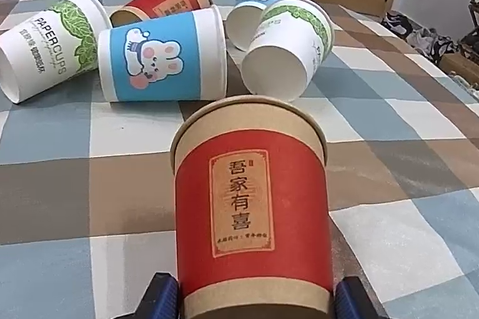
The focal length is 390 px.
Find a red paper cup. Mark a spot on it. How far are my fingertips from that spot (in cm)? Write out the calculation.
Where the fingertips would meet: pixel (257, 285), depth ≈ 13.1 cm
Red paper cup: pixel (253, 250), depth ≈ 11.1 cm
Forward = object depth - fingertip depth = 11.1 - 13.1 = -2.0 cm
Right of the fingertips ≈ -0.1 cm
Down from the fingertips ≈ -1.6 cm
Total distance = √(forward² + right² + down²) = √((-2.0)² + (-0.1)² + (-1.6)²) = 2.6 cm
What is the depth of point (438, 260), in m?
0.206
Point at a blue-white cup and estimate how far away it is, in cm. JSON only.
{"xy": [167, 58], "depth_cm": 23.6}
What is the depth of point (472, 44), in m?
1.679
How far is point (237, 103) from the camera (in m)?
0.148
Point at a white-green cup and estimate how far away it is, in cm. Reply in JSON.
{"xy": [291, 41], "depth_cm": 27.6}
